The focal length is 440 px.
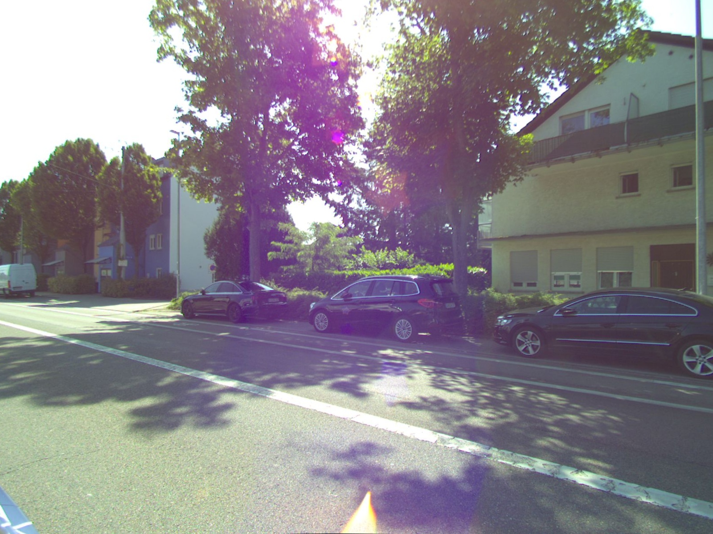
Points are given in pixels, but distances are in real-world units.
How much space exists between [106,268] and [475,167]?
109ft

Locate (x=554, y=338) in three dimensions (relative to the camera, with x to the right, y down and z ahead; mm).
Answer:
(3774, 1340, 8678)

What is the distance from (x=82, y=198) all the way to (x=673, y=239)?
133ft

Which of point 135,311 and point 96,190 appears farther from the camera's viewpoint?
point 96,190

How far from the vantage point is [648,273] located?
16.5 m

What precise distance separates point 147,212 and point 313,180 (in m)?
17.0

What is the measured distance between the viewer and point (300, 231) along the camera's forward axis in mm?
24099

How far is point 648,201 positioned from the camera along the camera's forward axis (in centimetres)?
1647

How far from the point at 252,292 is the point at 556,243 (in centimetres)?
1260

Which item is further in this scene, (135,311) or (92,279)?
(92,279)

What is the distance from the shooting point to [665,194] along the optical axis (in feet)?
52.9

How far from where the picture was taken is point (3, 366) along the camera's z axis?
6919 mm

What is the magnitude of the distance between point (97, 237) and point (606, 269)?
43.8 meters

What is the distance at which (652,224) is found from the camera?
16391mm

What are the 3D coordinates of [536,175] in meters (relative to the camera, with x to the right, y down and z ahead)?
(7.73, -3.83, 19.42)

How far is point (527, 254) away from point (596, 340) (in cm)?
1214

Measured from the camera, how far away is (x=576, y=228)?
1825 centimetres

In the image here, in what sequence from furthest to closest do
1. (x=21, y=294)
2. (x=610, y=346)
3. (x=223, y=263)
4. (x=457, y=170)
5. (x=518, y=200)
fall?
(x=21, y=294) → (x=223, y=263) → (x=518, y=200) → (x=457, y=170) → (x=610, y=346)

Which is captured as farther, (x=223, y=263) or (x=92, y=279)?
(x=92, y=279)

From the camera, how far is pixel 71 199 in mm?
35837

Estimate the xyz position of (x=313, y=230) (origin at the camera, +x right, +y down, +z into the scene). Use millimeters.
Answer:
(-2297, -1860, 23405)

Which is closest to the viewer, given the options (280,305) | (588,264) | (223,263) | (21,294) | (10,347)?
(10,347)

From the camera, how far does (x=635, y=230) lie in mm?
15720
